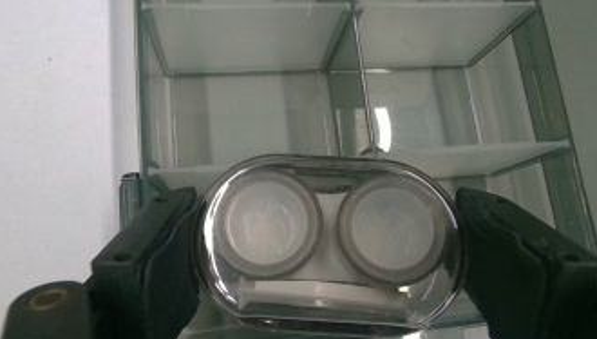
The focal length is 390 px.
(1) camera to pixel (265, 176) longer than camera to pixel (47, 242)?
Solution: Nope.
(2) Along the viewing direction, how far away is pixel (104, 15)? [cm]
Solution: 15.5
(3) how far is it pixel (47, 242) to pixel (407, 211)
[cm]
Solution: 12.2
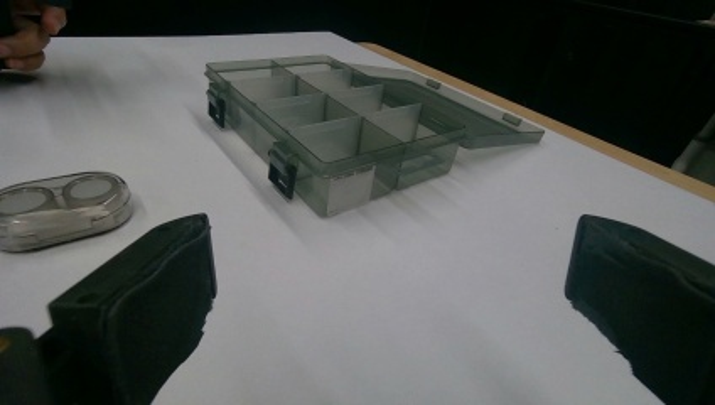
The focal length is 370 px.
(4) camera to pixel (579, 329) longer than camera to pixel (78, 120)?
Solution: Nope.
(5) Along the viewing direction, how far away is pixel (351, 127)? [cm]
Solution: 26.7
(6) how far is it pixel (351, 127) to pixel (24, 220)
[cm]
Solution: 19.3
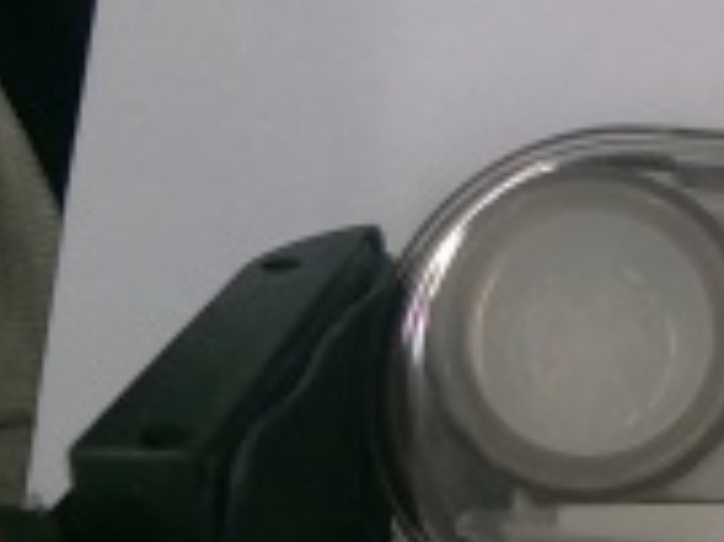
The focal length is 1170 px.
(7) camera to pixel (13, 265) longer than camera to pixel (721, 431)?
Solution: Yep.
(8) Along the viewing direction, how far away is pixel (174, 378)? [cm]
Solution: 7.7
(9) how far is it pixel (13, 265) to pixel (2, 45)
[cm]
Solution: 4.0
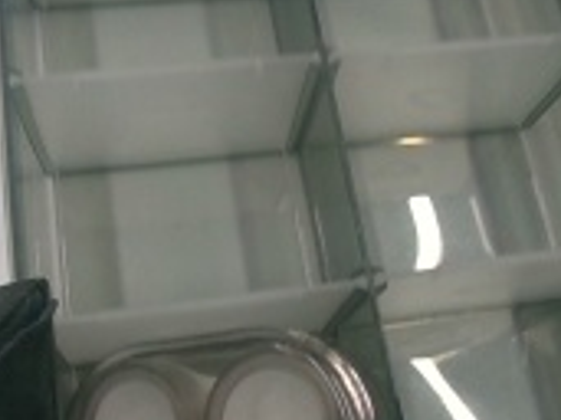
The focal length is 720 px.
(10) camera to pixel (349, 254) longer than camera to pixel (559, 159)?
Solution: Nope.
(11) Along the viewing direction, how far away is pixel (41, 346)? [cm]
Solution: 8.7
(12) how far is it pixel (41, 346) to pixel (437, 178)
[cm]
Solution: 12.6
